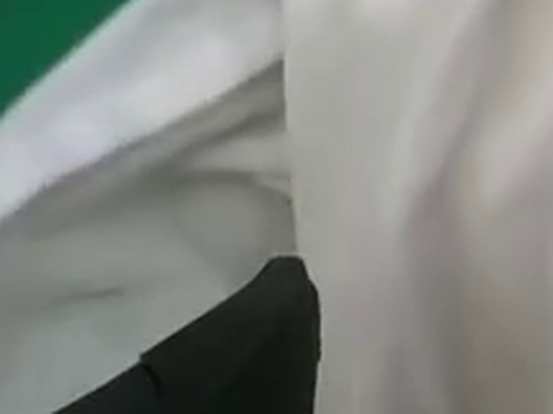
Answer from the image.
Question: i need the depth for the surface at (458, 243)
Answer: The surface at (458, 243) sits about 4.8 inches away.

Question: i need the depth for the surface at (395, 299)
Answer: The surface at (395, 299) sits about 4.9 inches away.

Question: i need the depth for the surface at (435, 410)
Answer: The surface at (435, 410) sits about 5.0 inches away.

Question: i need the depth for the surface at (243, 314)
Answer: The surface at (243, 314) sits about 3.5 inches away.

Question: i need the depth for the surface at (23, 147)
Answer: The surface at (23, 147) sits about 6.6 inches away.

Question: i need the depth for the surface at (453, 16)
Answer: The surface at (453, 16) sits about 4.9 inches away.

